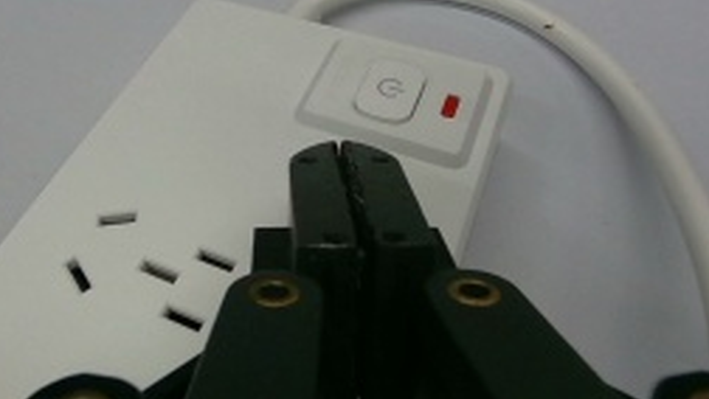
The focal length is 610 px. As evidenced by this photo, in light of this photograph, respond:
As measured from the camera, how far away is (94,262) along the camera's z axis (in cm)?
11.5

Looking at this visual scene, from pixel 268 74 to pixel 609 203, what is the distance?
87 millimetres

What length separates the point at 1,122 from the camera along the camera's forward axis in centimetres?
16.3

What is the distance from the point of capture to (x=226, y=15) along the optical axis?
6.08 inches

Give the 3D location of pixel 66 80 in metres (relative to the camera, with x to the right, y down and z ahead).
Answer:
(-0.086, -0.036, 0.172)

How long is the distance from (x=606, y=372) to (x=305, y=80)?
89 mm

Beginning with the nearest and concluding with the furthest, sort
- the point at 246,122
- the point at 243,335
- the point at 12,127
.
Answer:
the point at 243,335 < the point at 246,122 < the point at 12,127

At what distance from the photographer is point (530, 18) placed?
183mm

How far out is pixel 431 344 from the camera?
0.233 feet

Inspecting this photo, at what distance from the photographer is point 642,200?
0.510 ft

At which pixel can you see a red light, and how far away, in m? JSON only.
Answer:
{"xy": [451, 108], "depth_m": 0.135}

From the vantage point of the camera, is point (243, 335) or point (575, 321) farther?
point (575, 321)

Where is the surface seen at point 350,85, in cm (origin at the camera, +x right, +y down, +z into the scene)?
(-0.1, -2.6, 13.9)

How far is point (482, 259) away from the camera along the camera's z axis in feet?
0.479

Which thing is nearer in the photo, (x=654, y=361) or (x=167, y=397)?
(x=167, y=397)

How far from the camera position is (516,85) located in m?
0.176

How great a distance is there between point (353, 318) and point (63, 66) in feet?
0.469
